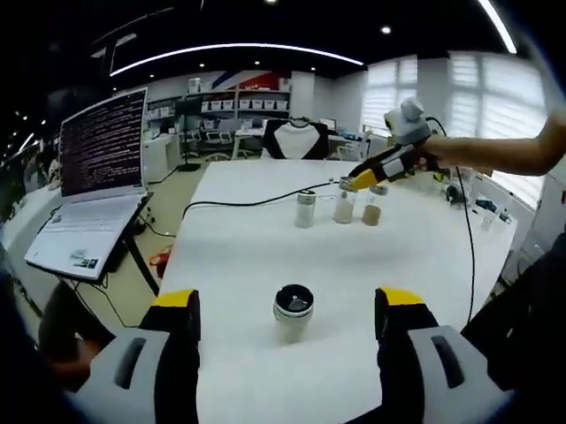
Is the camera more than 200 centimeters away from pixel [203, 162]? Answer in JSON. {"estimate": true}
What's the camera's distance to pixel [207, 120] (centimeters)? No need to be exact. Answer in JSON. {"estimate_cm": 414}
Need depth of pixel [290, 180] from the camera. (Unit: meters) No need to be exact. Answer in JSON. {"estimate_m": 0.83}
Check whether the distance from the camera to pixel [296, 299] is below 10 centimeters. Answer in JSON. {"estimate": false}
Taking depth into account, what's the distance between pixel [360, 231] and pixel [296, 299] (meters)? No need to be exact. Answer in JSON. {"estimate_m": 0.35}
